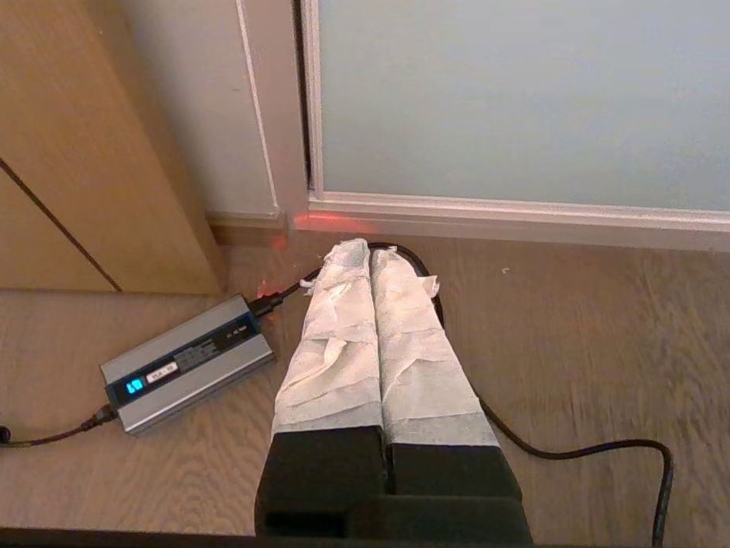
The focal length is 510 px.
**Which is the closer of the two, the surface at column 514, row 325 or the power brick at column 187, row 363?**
power brick at column 187, row 363

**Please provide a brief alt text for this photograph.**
Taped gripper above a power adapter

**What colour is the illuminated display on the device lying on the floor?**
Blue

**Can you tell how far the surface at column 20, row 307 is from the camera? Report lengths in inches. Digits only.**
28.6

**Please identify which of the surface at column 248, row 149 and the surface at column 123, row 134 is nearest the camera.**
surface at column 123, row 134

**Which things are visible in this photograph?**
The photograph shows a gripper with wrapped fingers, a power adapter with black cables, a wooden panel, a framed pale panel and a wood-patterned floor.

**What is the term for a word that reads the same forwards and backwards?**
A palindrome

